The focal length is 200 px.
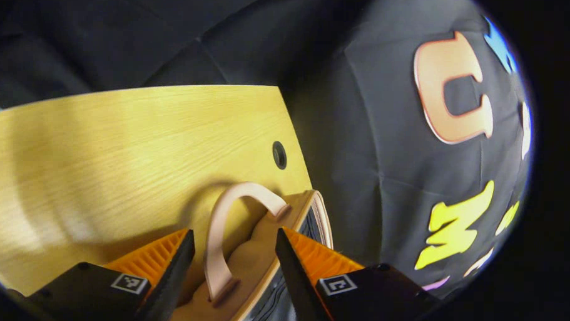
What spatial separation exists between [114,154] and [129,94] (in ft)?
0.196

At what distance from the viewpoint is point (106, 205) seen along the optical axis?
0.087 metres

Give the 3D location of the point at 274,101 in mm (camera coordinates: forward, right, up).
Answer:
(378, -17, 131)

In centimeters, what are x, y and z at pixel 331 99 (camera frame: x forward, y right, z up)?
(38.9, 10.1, 13.9)

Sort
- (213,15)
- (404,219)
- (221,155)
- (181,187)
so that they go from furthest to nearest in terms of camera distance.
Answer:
1. (404,219)
2. (213,15)
3. (221,155)
4. (181,187)

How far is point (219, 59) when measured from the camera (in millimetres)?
398

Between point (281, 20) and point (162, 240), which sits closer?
point (162, 240)

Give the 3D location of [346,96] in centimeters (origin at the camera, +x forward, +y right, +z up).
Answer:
(37.7, 13.1, 14.3)

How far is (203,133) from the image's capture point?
0.188 m

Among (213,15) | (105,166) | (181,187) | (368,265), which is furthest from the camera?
(368,265)

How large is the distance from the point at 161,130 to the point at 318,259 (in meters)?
0.163

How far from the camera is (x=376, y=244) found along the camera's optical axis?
49.3cm

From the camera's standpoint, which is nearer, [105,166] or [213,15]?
[105,166]

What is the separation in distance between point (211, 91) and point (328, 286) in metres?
0.237

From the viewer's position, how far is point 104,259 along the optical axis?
0.238ft

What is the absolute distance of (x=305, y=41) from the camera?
347 mm

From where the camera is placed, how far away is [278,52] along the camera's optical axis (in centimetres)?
37.2

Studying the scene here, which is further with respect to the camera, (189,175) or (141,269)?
(189,175)

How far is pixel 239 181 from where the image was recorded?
0.727 ft

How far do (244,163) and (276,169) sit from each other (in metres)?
0.085

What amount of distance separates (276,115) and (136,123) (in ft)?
0.893

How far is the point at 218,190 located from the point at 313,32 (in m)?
0.388

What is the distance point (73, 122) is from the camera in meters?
0.071
